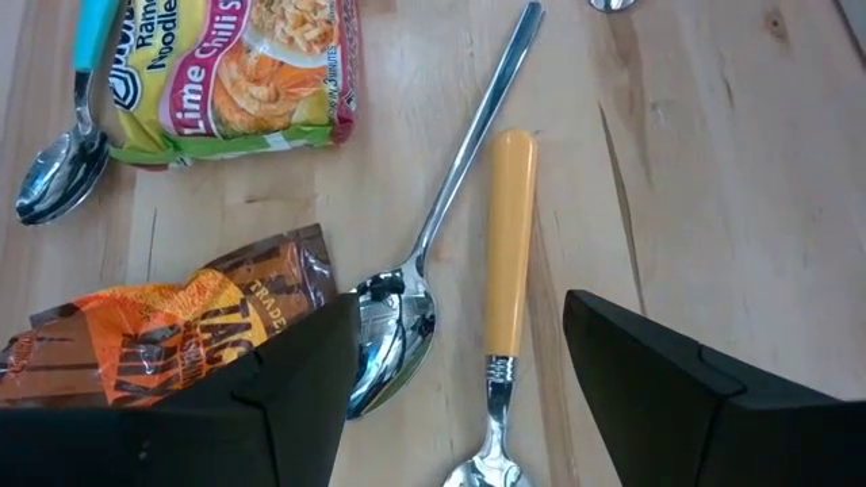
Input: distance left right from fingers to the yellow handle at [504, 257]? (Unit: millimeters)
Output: right: 18 millimeters
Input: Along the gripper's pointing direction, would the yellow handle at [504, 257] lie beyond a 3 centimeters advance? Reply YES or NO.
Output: YES
